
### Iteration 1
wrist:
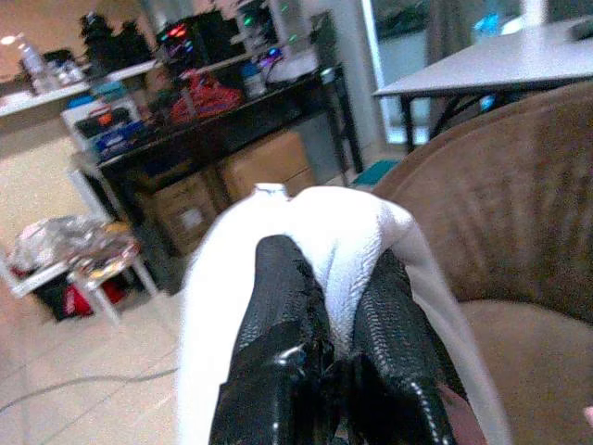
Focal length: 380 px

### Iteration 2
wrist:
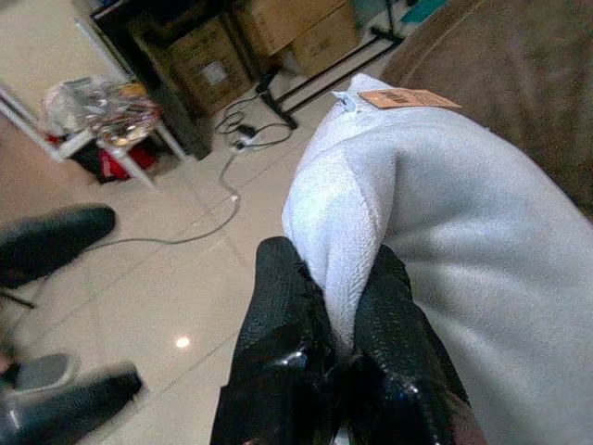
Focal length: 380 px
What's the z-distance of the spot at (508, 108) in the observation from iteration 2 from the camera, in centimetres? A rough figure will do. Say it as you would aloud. Fifty-one centimetres.
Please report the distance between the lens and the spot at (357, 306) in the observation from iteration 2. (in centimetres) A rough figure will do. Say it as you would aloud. Seven centimetres.
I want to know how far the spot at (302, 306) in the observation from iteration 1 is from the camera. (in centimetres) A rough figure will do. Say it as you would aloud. Six centimetres.
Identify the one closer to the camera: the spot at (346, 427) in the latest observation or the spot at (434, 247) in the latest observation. The spot at (346, 427) in the latest observation.
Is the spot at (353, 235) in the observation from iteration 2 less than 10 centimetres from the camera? Yes.
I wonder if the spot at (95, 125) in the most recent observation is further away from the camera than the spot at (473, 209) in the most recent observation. Yes.
